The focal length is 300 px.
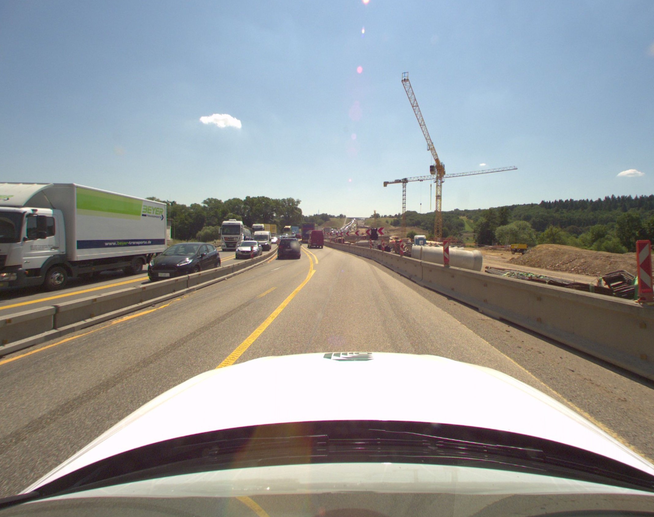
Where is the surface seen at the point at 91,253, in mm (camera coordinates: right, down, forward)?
(-8317, -193, 11155)

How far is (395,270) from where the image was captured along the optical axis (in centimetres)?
1384

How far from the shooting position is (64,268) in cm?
1031

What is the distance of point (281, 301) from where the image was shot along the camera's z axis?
755cm

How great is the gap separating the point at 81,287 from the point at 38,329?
6.86 metres

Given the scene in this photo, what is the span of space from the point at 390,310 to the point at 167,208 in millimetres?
14582

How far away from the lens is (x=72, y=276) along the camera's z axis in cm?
1053

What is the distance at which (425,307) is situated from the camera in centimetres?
669

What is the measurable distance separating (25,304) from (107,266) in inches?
180

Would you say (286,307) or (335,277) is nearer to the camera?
(286,307)

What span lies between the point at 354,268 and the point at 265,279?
17.8 ft

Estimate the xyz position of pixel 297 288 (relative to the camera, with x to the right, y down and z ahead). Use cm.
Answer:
(-90, 93, 966)

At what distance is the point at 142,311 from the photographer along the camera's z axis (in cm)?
686

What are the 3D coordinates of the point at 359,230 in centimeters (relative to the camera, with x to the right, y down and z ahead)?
(350, -290, 3074)

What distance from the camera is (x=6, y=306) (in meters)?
7.65

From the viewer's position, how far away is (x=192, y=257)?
40.0 ft

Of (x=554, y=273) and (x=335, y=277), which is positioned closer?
(x=335, y=277)

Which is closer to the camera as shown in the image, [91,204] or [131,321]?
[131,321]

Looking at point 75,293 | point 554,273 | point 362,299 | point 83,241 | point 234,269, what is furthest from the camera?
point 554,273

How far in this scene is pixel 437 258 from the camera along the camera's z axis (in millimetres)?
15607

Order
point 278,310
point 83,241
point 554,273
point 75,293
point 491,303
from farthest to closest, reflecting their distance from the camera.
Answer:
1. point 554,273
2. point 83,241
3. point 75,293
4. point 278,310
5. point 491,303

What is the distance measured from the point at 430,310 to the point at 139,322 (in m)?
5.74

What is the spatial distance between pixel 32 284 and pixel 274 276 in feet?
23.9
